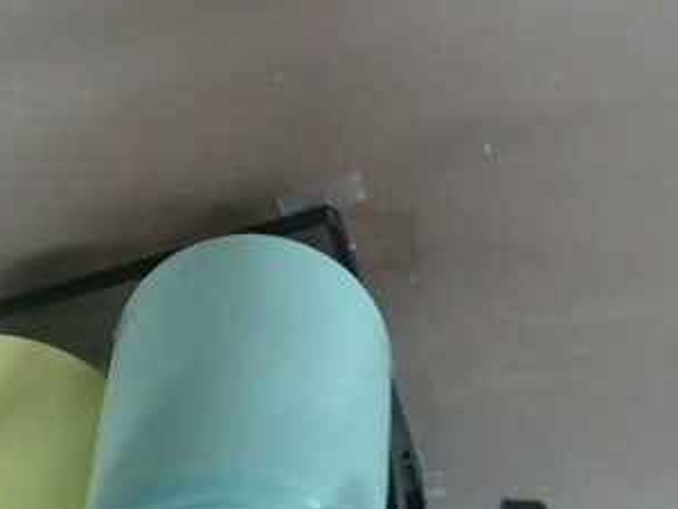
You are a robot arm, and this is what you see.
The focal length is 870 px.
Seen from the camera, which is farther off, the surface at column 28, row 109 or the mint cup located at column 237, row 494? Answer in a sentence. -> In terms of distance to the camera, between the surface at column 28, row 109 and the mint cup located at column 237, row 494 the larger belongs to the surface at column 28, row 109.
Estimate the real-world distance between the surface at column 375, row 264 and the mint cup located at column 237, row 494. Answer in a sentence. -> Going straight from the surface at column 375, row 264 to the mint cup located at column 237, row 494 covers 162 millimetres.
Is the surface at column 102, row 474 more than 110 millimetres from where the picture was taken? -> Yep
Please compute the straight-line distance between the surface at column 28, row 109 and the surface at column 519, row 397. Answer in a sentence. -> In the real scene, the surface at column 28, row 109 and the surface at column 519, row 397 are separated by 208 millimetres, point to point.
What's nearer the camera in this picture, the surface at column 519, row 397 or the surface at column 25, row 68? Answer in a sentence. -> Comparing the surface at column 519, row 397 with the surface at column 25, row 68, the nearer to the camera is the surface at column 25, row 68.
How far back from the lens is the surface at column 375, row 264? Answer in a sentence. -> Judging by eye, the surface at column 375, row 264 is 314 millimetres from the camera.
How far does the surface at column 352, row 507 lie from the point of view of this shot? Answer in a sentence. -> The camera sees the surface at column 352, row 507 at a depth of 170 millimetres.
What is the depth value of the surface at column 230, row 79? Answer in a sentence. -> From where the picture was taken, the surface at column 230, row 79 is about 284 millimetres away.
